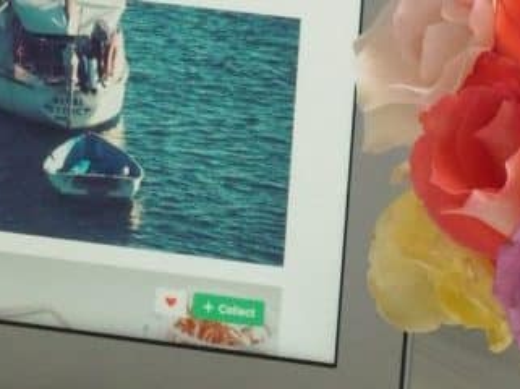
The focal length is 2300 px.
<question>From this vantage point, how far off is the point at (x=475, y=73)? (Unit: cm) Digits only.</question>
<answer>48.3</answer>
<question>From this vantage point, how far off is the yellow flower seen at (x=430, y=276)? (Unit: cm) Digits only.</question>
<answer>51.1</answer>
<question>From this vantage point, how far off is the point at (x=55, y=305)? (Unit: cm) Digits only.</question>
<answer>64.7</answer>
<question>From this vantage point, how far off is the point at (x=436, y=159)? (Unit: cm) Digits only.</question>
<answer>48.1</answer>
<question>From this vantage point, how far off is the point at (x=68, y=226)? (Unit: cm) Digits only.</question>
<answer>64.0</answer>
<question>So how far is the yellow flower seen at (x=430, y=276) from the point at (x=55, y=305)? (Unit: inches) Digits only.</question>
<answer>6.9</answer>
